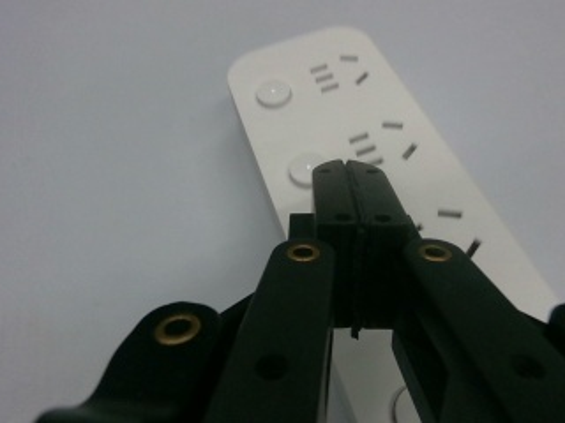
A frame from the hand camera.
nearer to lens (the spot at pixel (355, 362) / the spot at pixel (445, 148)) = The spot at pixel (355, 362).
lens-to-spot at pixel (45, 147) distance = 208 millimetres.
the spot at pixel (189, 143) or the spot at pixel (368, 129) nearer camera = The spot at pixel (368, 129).
the spot at pixel (458, 207) distance from viewpoint = 121 millimetres.
